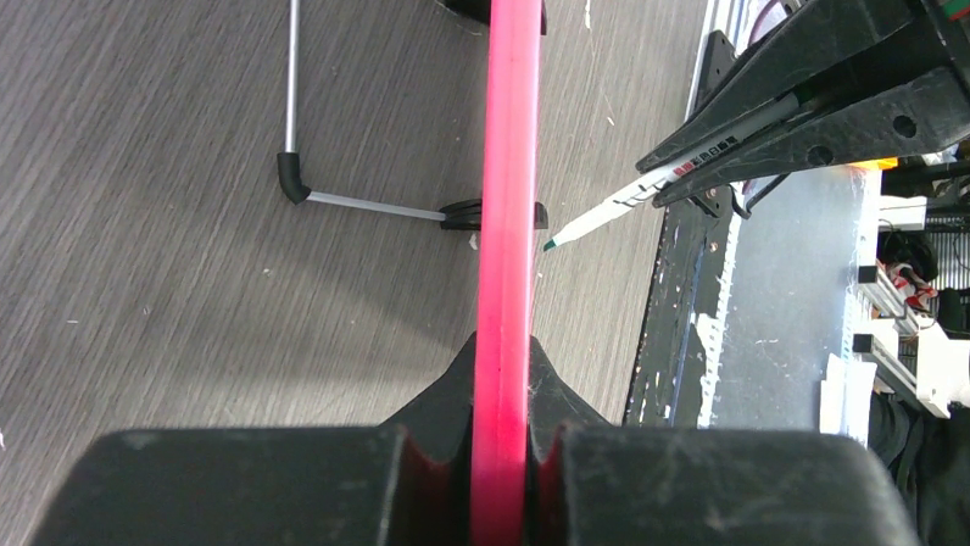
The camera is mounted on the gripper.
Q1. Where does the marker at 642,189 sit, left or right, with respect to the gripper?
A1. right

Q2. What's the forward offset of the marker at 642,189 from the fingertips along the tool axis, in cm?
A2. approx. 10.1 cm

